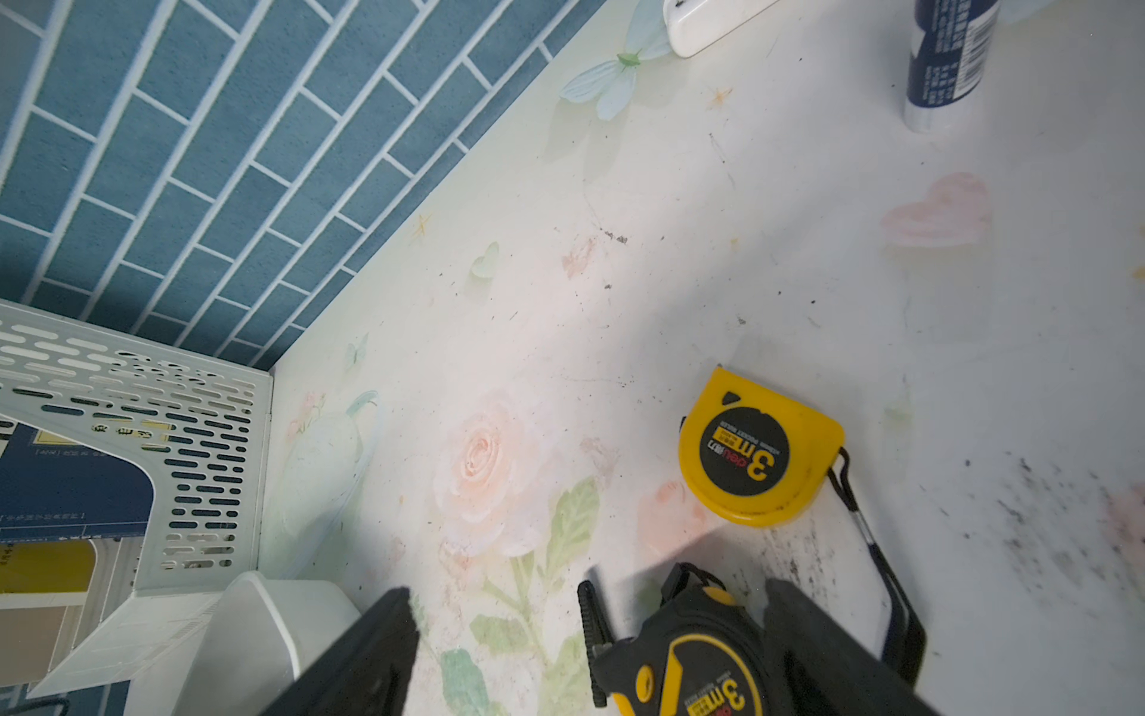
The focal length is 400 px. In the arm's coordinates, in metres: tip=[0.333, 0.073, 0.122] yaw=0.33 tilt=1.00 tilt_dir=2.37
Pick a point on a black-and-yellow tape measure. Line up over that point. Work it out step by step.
Black-and-yellow tape measure: at (688, 677)
Going straight down, the gripper lands at: (713, 579)
Offset right in the picture ~ -0.006 m
Offset up in the picture ~ -0.030 m
Picture right, in the arm's axes = (cos(yaw), sin(yaw)) = (cos(0.33), sin(0.33)) = (0.946, 0.324)
Picture up, in the arm's axes = (-sin(yaw), cos(yaw)) = (-0.324, 0.946)
Move = offset right * picture right + offset up * picture up = -0.006 * (0.946, 0.324) + (-0.030) * (-0.324, 0.946) = (0.004, -0.030) m
New position = tip + move = (0.333, 0.073) + (0.004, -0.030) = (0.337, 0.043) m
Distance to move = sqrt(0.004**2 + (-0.030)**2) = 0.030 m
Already lined up (within 0.02 m)? 0.030 >= 0.02, so no
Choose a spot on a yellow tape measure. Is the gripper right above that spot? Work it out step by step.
Yellow tape measure: at (757, 459)
Going straight down, the gripper lands at: (713, 579)
Offset right in the picture ~ 0.026 m
Offset up in the picture ~ 0.043 m
Picture right, in the arm's axes = (cos(yaw), sin(yaw)) = (cos(0.33), sin(0.33)) = (0.946, 0.324)
Picture up, in the arm's axes = (-sin(yaw), cos(yaw)) = (-0.324, 0.946)
Move = offset right * picture right + offset up * picture up = 0.026 * (0.946, 0.324) + 0.043 * (-0.324, 0.946) = (0.011, 0.049) m
New position = tip + move = (0.333, 0.073) + (0.011, 0.049) = (0.344, 0.122) m
Distance to move = sqrt(0.011**2 + 0.049**2) = 0.050 m
Lined up (within 0.02 m)? 0.050 >= 0.02, so no
